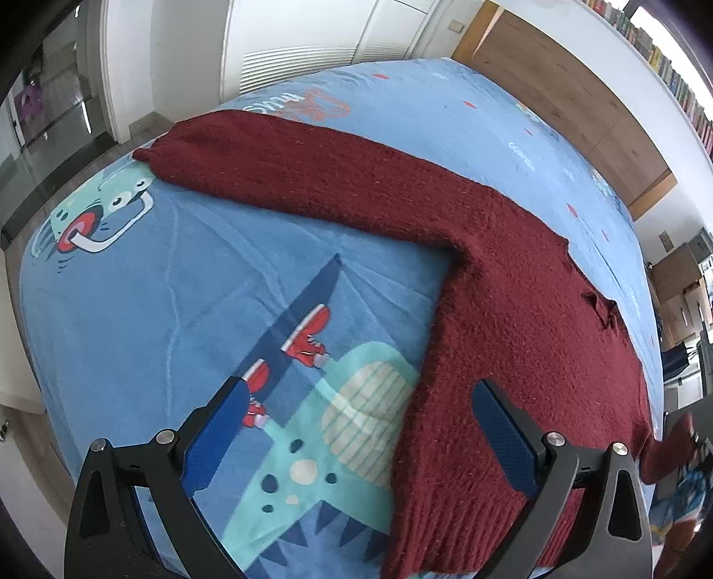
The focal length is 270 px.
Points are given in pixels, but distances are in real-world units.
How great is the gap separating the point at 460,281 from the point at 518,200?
28.5cm

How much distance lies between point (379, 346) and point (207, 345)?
0.432 ft

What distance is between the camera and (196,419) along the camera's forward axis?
7.3 cm

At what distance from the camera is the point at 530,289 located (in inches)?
10.92

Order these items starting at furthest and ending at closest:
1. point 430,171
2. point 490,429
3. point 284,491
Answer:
point 430,171, point 284,491, point 490,429

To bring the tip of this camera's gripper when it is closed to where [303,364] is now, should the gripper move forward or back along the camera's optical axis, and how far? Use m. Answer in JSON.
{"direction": "forward", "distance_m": 0.062}

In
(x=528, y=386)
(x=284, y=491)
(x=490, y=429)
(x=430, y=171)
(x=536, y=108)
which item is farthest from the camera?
(x=536, y=108)

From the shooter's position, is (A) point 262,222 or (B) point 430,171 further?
(B) point 430,171

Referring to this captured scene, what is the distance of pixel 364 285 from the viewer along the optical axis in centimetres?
23.2

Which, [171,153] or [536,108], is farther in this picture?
[536,108]

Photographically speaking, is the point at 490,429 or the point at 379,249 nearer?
the point at 490,429

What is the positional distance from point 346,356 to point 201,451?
143mm

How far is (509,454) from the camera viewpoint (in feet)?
0.24

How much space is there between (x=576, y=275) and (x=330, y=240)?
1.256ft

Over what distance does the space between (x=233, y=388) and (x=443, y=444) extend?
16.6cm

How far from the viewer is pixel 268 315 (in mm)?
200

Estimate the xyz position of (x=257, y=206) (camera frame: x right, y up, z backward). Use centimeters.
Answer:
(-9.6, 8.6, -23.8)

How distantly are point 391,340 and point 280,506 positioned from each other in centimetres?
15.4

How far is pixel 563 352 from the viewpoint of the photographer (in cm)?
25.7

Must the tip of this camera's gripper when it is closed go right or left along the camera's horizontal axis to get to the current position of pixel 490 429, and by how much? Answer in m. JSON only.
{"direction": "right", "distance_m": 0.051}

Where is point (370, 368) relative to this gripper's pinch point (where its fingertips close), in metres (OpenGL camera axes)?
(0.009, -0.019, -0.073)

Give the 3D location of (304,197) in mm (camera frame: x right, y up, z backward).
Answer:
(-52, 96, -246)

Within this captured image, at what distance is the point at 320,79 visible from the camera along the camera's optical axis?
425 mm

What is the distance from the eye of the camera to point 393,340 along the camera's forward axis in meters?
0.22

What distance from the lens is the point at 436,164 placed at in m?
0.33

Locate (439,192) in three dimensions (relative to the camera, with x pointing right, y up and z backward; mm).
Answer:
(96, 126, -301)

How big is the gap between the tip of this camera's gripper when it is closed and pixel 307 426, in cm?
7.9
